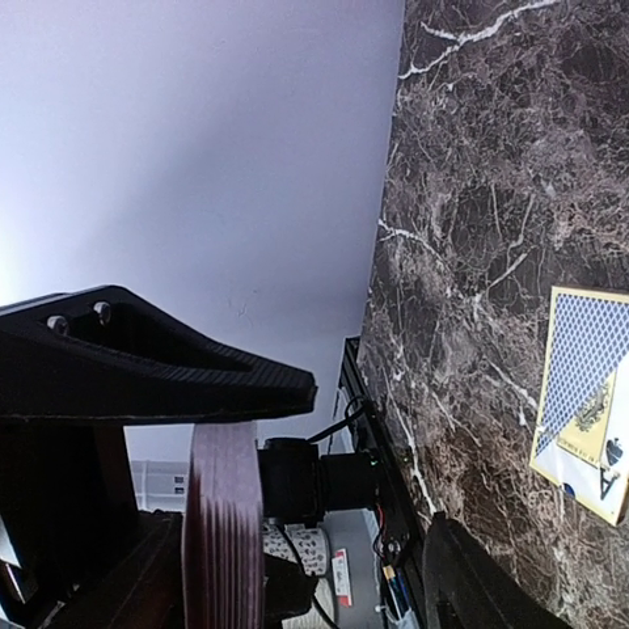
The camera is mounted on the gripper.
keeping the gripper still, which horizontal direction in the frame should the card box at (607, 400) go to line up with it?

left

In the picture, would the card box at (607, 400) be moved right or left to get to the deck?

left

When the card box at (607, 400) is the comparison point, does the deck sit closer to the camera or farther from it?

closer

